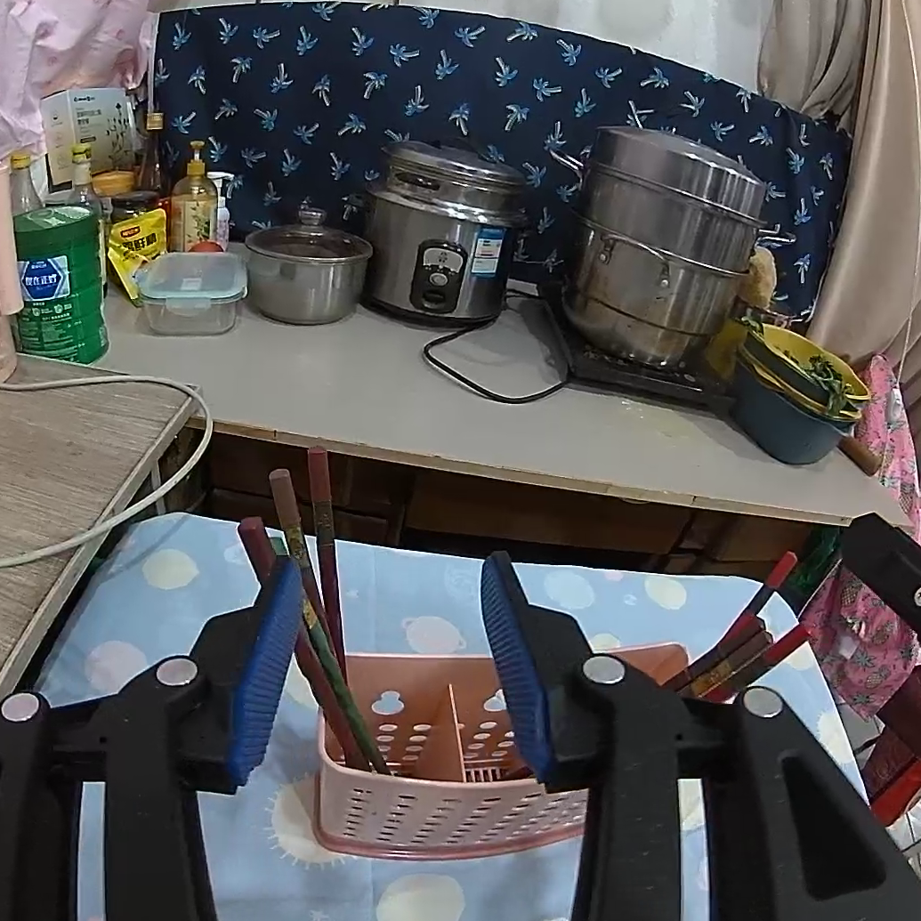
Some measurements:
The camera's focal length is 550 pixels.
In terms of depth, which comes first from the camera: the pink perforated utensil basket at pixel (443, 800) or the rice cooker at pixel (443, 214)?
The pink perforated utensil basket.
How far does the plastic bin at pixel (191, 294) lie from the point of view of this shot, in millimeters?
670 mm.
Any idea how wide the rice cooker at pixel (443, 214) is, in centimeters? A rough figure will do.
22 cm.
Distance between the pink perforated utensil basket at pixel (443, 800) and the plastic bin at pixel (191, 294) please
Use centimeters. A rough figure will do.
64 cm.
